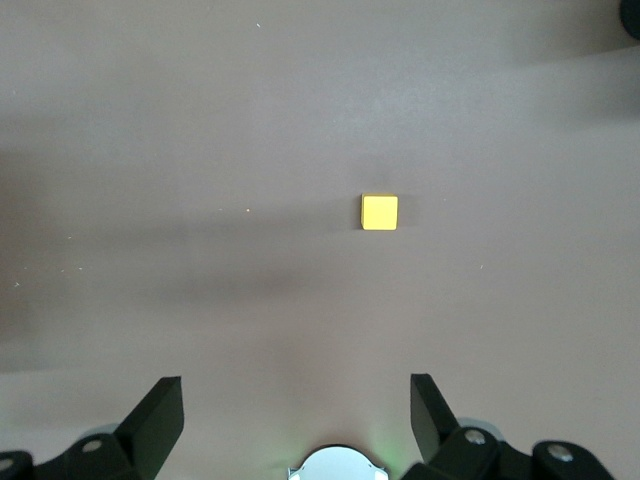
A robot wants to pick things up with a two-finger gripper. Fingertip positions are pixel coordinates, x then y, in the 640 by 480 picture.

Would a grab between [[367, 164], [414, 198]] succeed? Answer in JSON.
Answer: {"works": false, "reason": "slips"}

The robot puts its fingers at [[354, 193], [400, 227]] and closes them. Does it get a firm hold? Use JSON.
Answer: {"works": true}

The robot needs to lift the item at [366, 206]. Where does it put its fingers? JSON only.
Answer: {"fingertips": [[355, 210], [400, 210]]}

